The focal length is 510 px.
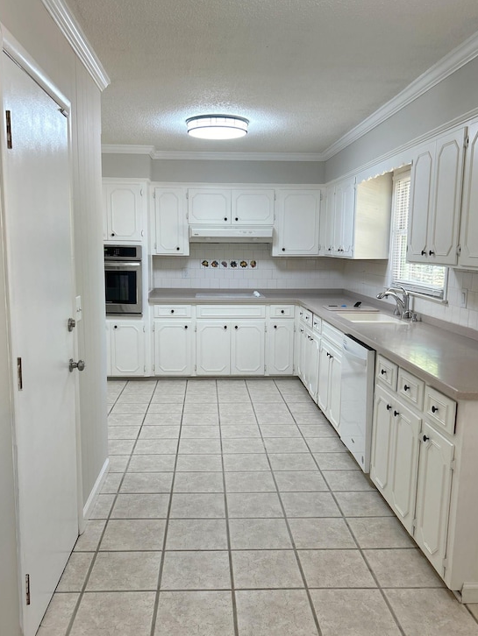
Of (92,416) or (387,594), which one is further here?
(92,416)

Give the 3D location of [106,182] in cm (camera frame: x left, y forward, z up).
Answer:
(141, 541, 144)

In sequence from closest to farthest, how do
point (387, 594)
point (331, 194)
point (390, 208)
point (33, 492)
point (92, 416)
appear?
point (33, 492) < point (387, 594) < point (92, 416) < point (390, 208) < point (331, 194)

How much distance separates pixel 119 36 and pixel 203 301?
320cm

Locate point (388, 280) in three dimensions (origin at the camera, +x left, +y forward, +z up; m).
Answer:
(-1.37, 4.71, 0.34)

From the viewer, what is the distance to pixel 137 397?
504 cm

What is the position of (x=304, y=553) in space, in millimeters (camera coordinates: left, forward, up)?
(-325, 2492, -1166)

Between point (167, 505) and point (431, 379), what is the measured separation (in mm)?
1649

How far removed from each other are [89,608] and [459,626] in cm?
149

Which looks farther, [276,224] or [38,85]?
[276,224]

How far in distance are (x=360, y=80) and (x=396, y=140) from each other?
660 mm

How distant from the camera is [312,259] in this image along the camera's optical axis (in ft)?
20.4

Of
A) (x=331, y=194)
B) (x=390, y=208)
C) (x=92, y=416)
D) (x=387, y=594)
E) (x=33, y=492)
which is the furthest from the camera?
(x=331, y=194)

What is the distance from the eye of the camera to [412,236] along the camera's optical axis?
333 cm

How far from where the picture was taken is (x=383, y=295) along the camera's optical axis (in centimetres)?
409

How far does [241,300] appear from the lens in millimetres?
5586

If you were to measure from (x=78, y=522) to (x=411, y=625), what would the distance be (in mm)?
1619

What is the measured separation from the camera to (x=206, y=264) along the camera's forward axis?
613 cm

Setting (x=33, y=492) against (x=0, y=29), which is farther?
(x=33, y=492)

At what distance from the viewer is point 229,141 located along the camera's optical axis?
512 cm

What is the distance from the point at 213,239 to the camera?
5815 mm

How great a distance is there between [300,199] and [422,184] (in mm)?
2681

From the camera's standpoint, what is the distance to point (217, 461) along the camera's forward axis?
3.56 meters
